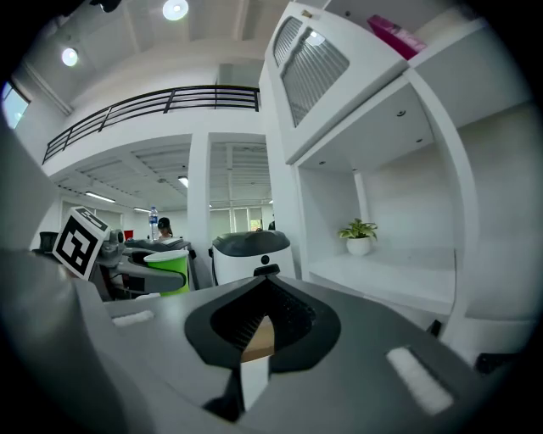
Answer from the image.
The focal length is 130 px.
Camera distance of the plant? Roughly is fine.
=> Somewhere near 0.3 m.
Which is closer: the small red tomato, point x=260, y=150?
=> I don't see the small red tomato anywhere in the frame.
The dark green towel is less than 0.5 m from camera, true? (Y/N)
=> The camera can't see the dark green towel from here.
